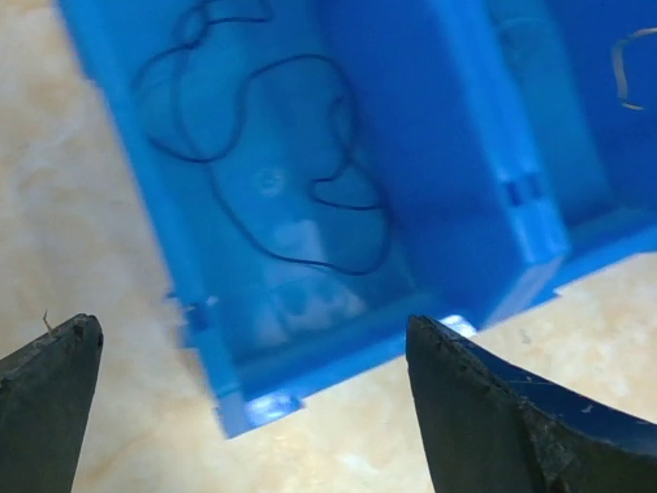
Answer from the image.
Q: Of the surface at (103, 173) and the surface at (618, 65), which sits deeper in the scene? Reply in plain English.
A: The surface at (618, 65) is more distant.
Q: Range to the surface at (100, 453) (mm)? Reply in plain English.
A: The surface at (100, 453) sits about 297 mm away.
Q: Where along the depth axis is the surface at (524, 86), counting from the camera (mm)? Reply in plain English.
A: It's 382 mm away.
